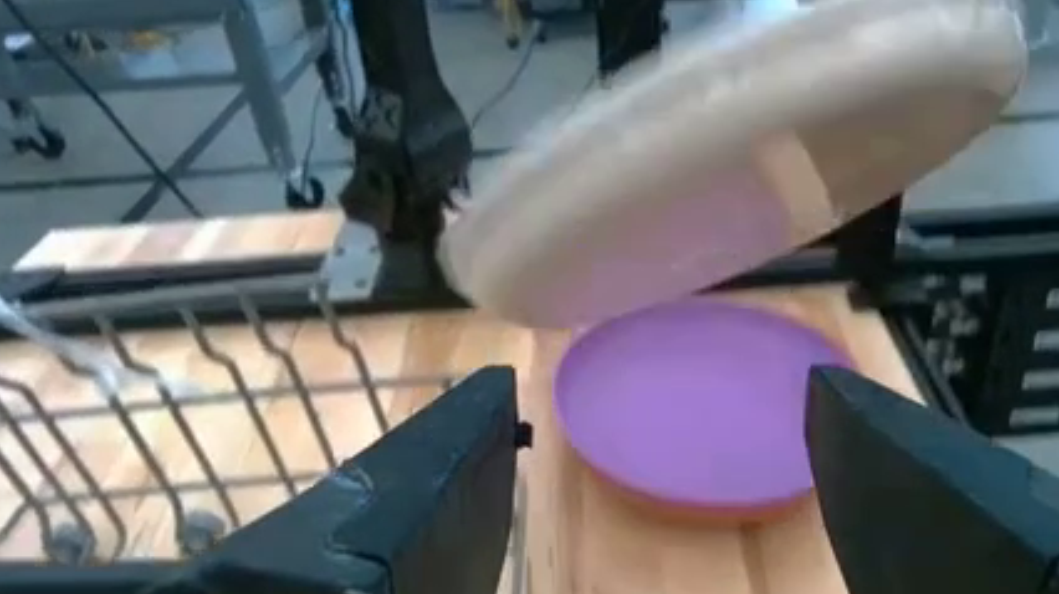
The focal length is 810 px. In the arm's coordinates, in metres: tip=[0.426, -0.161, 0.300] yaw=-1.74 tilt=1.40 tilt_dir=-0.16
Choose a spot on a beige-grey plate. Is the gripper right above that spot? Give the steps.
Beige-grey plate: pixel (754, 125)
Going straight down, the gripper lands: below the picture
Gap right in the picture ≈ 0.026 m
Gap up in the picture ≈ 0.087 m
Picture right, in the arm's axes = (cos(yaw), sin(yaw)) = (cos(-1.74), sin(-1.74)) = (-0.168, -0.986)
Picture up, in the arm's axes = (-sin(yaw), cos(yaw)) = (0.986, -0.168)
Move = gap right × picture right + gap up × picture up = 0.026 × (-0.168, -0.986) + 0.087 × (0.986, -0.168) = (0.081, -0.040) m
Target = tip + move = (0.426, -0.161) + (0.081, -0.040) = (0.507, -0.201) m
Distance to move = √(0.081² + (-0.040)²) = 0.090 m
Lined up (within 0.02 m)? 0.090 ≥ 0.02, so no
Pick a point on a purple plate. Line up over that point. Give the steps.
Purple plate: pixel (697, 403)
Going straight down, the gripper lands: below the picture
Gap right in the picture ≈ 0.039 m
Gap up in the picture ≈ 0.329 m
Picture right, in the arm's axes = (cos(yaw), sin(yaw)) = (cos(-1.74), sin(-1.74)) = (-0.168, -0.986)
Picture up, in the arm's axes = (-sin(yaw), cos(yaw)) = (0.986, -0.168)
Move = gap right × picture right + gap up × picture up = 0.039 × (-0.168, -0.986) + 0.329 × (0.986, -0.168) = (0.318, -0.094) m
Target = tip + move = (0.426, -0.161) + (0.318, -0.094) = (0.744, -0.255) m
Distance to move = √(0.318² + (-0.094)²) = 0.332 m
Lined up before the move (within 0.02 m)? 0.332 ≥ 0.02, so no
